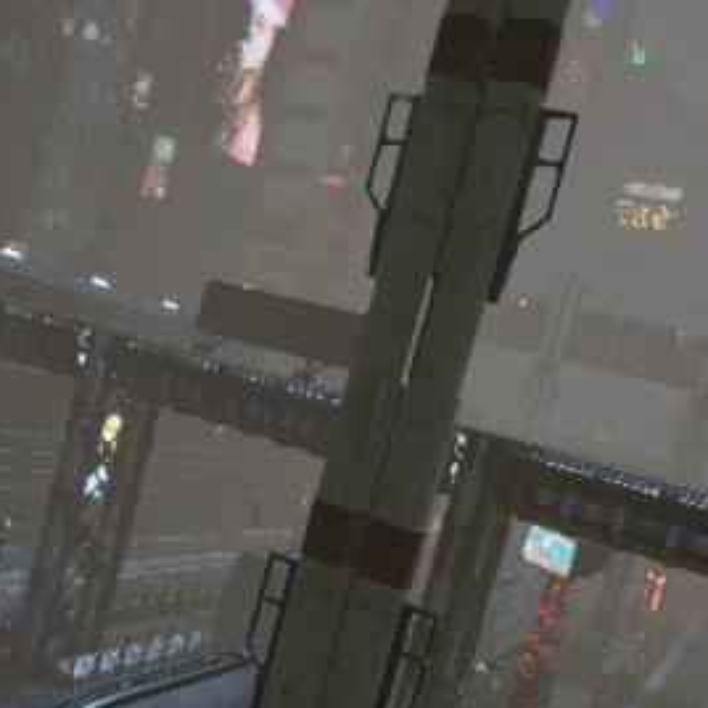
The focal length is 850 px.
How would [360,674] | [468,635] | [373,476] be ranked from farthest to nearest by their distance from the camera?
[468,635] > [373,476] > [360,674]

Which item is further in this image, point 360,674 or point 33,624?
point 33,624

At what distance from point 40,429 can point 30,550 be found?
6.24 metres

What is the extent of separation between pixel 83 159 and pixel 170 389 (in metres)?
37.1

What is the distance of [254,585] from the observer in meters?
33.5

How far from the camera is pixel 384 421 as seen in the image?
51.1ft

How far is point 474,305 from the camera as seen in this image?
1493 cm

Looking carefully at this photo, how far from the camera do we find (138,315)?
49.3 metres

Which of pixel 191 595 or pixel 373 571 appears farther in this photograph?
pixel 191 595

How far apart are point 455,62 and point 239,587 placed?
24194 millimetres

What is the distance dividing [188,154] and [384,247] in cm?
5304

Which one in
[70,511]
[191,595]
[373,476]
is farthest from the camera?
[191,595]

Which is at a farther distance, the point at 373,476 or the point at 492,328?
the point at 492,328

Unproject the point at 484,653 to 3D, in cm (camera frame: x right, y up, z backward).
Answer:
(588, -1352, -3611)

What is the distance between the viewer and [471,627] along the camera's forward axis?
23.8 m

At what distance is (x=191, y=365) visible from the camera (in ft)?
87.5

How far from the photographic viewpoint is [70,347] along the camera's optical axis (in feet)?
96.5

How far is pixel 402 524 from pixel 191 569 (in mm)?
35660

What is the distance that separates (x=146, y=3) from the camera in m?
64.6

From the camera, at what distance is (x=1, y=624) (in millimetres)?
32512

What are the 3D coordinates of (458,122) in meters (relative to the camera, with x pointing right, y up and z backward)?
(1.91, 3.99, -15.59)

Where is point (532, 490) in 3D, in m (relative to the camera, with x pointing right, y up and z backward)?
(4.65, -3.60, -21.36)

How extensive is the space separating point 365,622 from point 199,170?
186 feet
